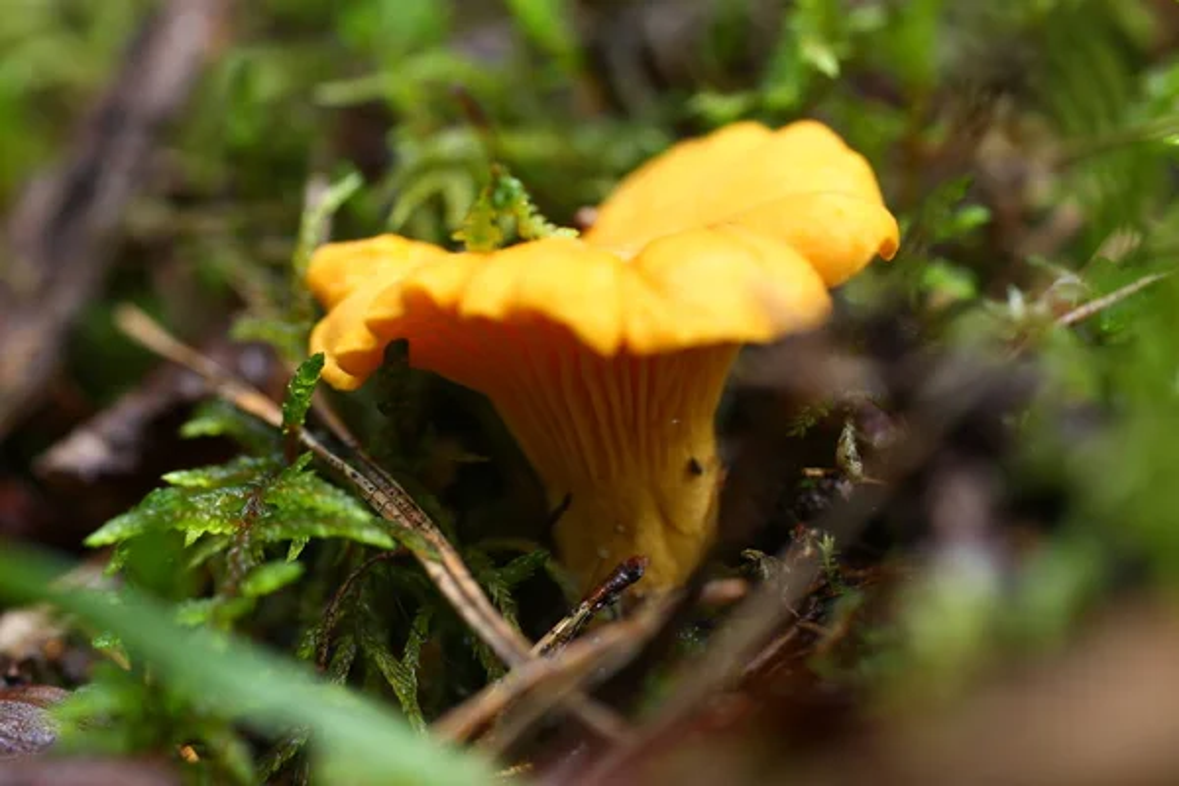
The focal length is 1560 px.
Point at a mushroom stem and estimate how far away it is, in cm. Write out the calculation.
Location: (623, 452)
Edges: (578, 344), (676, 584)
Span in pixels = sqrt((676 - 578)^2 + (584 - 344)^2) = 259 px
True span: about 1.9 cm
Depth = focal length * true span / span in pixels = 1560 * 1.9 / 259 = 11.4 cm
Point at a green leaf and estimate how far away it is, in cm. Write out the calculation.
Location: (248, 505)
Edges: (87, 541), (390, 525)
Span in pixels = sqrt((390 - 87)^2 + (541 - 525)^2) = 303 px
True span: about 2.0 cm
Depth = focal length * true span / span in pixels = 1560 * 2.0 / 303 = 10.3 cm
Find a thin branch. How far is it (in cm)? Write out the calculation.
Location: (380, 502)
Edges: (124, 305), (623, 729)
Span in pixels = sqrt((623 - 124)^2 + (729 - 305)^2) = 655 px
True span: about 4.6 cm
Depth = focal length * true span / span in pixels = 1560 * 4.6 / 655 = 11.0 cm
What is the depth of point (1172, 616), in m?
0.086
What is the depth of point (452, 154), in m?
0.144
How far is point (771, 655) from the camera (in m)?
0.100
